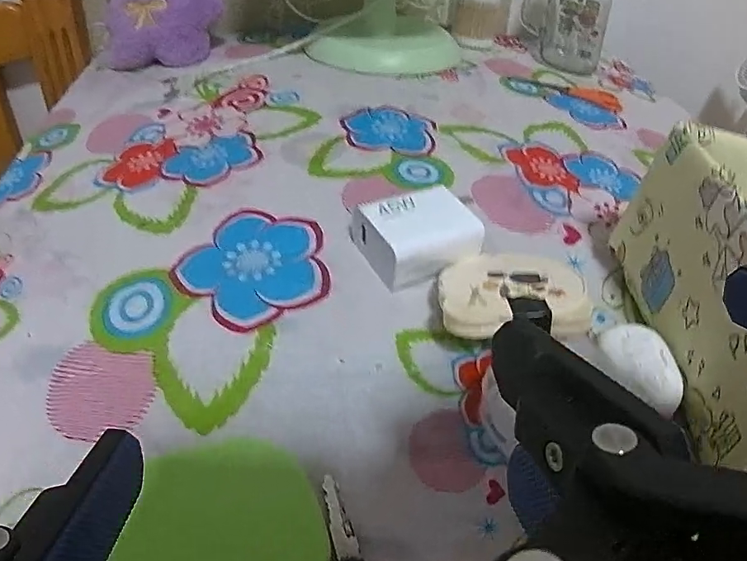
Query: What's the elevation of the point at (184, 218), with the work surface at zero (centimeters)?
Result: 0.0
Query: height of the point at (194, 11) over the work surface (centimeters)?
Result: 5.8
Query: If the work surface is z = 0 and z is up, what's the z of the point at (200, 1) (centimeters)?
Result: 6.8
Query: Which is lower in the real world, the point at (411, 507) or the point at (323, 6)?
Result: point at (411, 507)
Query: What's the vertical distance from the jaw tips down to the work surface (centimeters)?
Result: 6.6
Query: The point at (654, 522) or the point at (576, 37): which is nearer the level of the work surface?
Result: point at (576, 37)
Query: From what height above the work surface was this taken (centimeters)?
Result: 18.4
